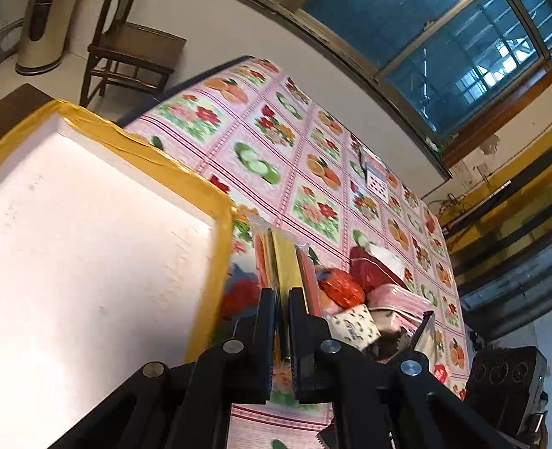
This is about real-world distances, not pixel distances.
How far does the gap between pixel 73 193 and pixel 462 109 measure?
1882 millimetres

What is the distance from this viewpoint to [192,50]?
1.171m

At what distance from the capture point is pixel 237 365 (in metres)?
0.072

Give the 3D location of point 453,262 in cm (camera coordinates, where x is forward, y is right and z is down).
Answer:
(142.6, 117.6, 25.1)

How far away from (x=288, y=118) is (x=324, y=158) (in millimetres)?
116

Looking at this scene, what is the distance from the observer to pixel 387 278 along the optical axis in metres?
0.384

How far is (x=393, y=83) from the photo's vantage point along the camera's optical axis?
1.255 metres

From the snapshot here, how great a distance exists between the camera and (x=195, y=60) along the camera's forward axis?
47.83 inches

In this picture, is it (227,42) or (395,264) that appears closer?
(395,264)

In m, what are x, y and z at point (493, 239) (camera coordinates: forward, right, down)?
(1.238, 1.394, 0.088)

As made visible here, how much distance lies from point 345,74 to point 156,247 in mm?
1336

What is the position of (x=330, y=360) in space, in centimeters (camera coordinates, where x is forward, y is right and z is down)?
(7.2, 1.7, 4.2)

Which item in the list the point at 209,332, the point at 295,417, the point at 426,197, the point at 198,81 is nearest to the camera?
the point at 209,332

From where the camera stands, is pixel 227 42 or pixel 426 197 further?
pixel 426 197

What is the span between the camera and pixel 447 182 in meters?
1.443

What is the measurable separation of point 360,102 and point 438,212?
96.3 centimetres

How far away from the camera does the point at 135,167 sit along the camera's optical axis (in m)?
0.228

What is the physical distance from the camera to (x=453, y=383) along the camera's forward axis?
0.402 m

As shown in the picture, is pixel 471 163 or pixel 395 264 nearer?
pixel 395 264

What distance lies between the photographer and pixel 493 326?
2.477 metres

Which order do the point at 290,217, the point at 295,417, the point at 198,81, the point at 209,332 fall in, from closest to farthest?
1. the point at 209,332
2. the point at 295,417
3. the point at 290,217
4. the point at 198,81

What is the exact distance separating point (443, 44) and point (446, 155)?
711 millimetres

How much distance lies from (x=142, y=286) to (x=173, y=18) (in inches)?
60.50
